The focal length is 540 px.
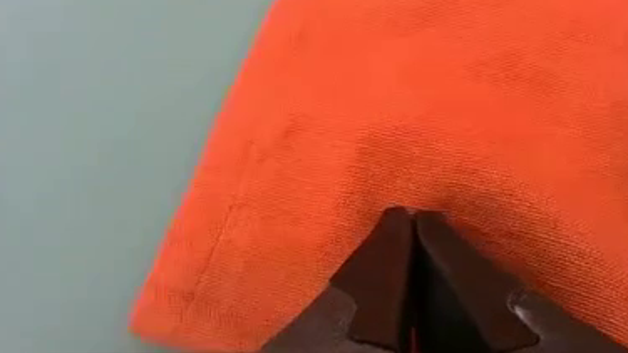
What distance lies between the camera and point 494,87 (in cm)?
12.0

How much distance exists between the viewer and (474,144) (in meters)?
0.113

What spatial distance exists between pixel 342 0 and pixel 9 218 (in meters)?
0.092

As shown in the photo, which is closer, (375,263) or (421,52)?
(375,263)

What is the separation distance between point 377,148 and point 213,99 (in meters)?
0.042

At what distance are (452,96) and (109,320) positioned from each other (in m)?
0.087

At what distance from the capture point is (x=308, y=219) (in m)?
0.115

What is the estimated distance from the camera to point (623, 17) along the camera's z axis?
123mm

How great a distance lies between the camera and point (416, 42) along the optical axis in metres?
0.127

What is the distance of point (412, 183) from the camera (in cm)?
11.4

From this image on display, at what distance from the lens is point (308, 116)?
0.404 ft

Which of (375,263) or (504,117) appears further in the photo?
(504,117)

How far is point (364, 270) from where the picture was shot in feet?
0.266

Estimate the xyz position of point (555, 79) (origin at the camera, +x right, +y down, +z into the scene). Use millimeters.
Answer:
(56, -22, 119)

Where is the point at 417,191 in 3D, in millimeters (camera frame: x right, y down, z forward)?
(22, 3, 113)

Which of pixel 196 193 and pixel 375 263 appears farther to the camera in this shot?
pixel 196 193

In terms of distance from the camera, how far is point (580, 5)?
0.412 feet

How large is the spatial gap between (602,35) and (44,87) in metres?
0.134

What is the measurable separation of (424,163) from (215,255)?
0.048m

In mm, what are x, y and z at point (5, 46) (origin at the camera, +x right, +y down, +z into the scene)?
(-76, -32, 138)

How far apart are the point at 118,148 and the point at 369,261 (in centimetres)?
7.2
